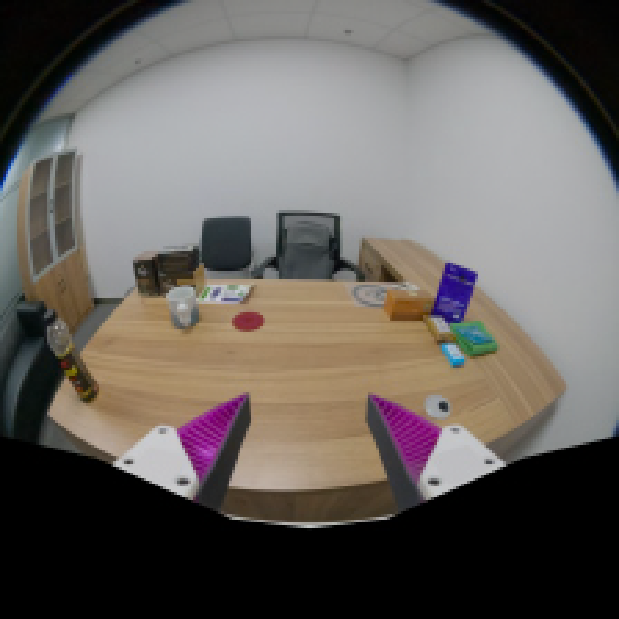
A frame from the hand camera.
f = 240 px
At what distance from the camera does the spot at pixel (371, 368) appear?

54.3 centimeters

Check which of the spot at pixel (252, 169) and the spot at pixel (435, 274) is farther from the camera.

The spot at pixel (252, 169)

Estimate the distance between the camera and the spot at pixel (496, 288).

94.0 centimeters

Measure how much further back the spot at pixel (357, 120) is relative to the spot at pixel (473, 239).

40.3 centimeters

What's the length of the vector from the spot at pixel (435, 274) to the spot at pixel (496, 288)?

34.8 centimeters

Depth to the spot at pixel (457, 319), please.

72.0 centimeters

